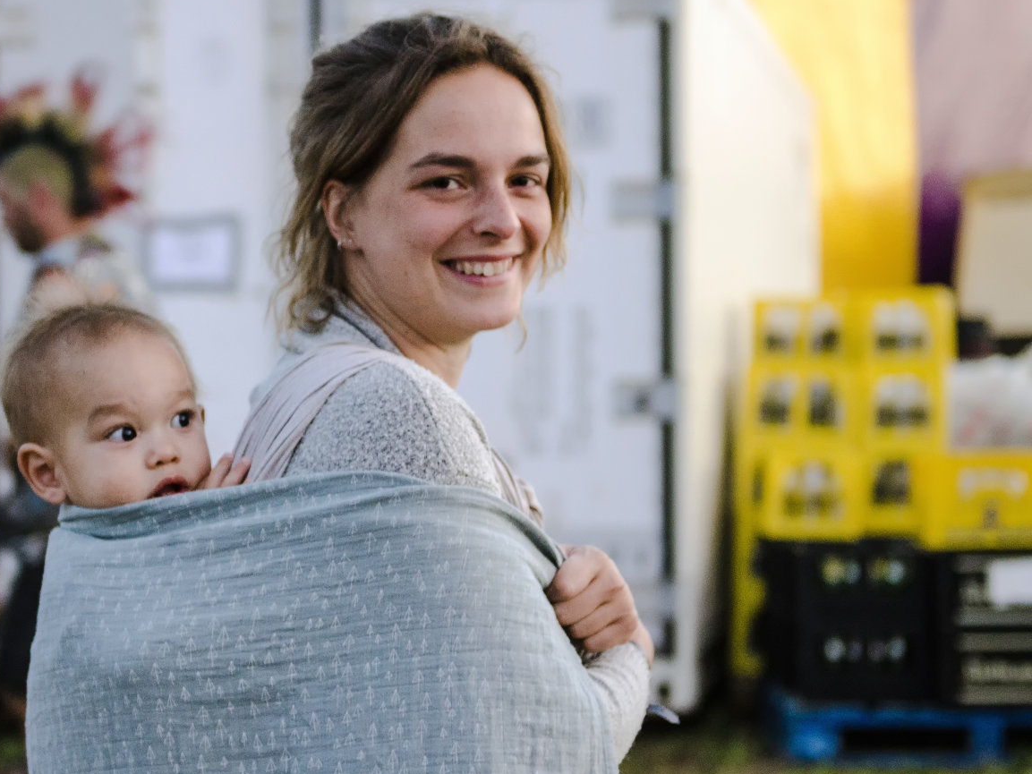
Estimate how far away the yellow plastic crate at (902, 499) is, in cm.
452.7
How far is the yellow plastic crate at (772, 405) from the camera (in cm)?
487.9
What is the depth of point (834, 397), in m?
4.773
